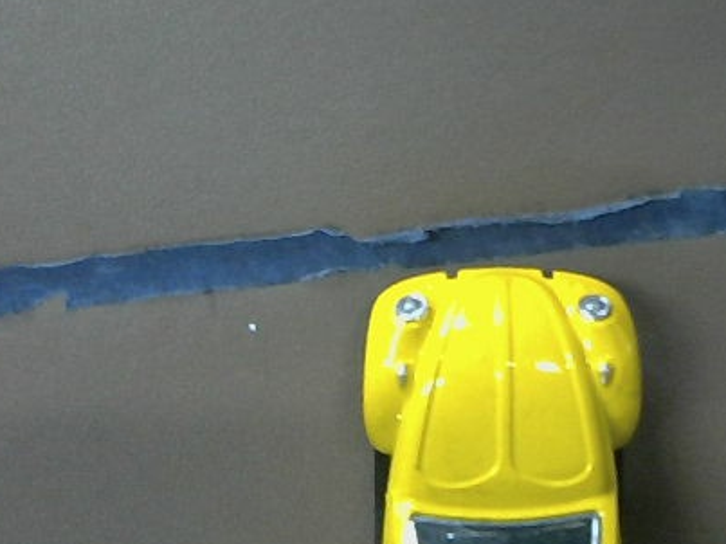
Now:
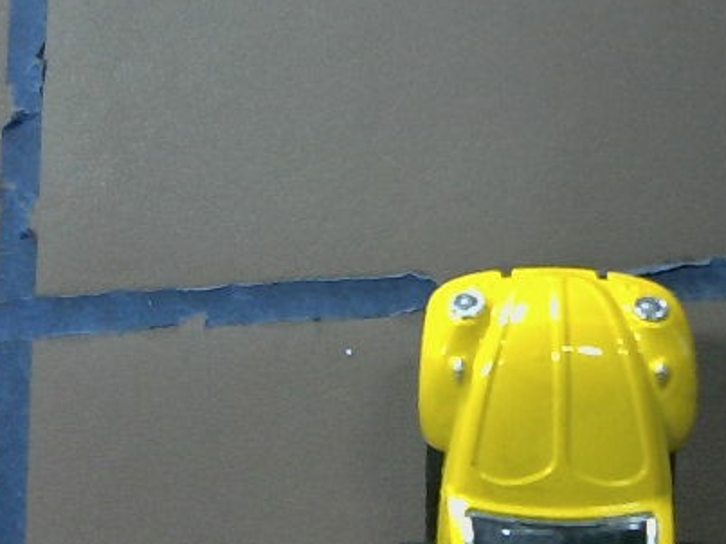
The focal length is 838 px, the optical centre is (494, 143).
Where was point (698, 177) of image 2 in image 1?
[666, 92]
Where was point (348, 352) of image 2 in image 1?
[252, 327]
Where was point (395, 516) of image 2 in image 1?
[326, 501]
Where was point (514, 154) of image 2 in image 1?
[438, 73]
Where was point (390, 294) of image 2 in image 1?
[296, 255]
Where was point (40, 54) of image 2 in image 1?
out of view
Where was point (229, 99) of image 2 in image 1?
[53, 17]
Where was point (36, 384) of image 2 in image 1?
out of view
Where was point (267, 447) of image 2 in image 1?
[166, 441]
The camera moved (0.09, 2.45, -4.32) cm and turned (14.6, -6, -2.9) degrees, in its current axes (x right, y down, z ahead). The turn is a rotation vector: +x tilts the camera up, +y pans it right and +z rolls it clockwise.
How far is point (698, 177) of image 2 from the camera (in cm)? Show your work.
Match in image 1: (666, 92)
Lens distortion: small
Without the rotation = (666, 92) rotated by (-14.6, 6, 2.9) degrees = (761, 321)
Disparity in y = 321 - 177 = 144 px
Pixels from centre = 321 - 143 = 178 px
Depth = (focal length * move down - pixels from centre * move ahead) / disparity = (838 * 2.45 - 178 * (-4.32)) / 144 = (2053.1 - (-768.96)) / 144 = 2822.06 / 144 = 19.6 cm
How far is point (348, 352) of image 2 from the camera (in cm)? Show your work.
Match in image 1: (252, 327)
Lens distortion: small
Without the rotation = (252, 327) rotated by (-14.6, 6, 2.9) degrees = (312, 550)
Disparity in y = 550 - 352 = 198 px
Pixels from centre = 550 - 143 = 407 px
Depth = (focal length * move down - pixels from centre * move ahead) / disparity = (838 * 2.45 - 407 * (-4.32)) / 198 = (2053.1 - (-1758.24)) / 198 = 3811.34 / 198 = 19.2 cm
